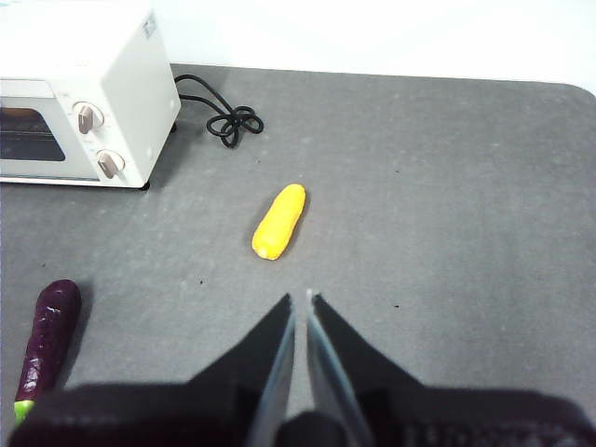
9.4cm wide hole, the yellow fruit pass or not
yes

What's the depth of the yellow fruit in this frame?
approximately 55.2cm

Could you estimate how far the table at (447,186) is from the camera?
approximately 64.3cm

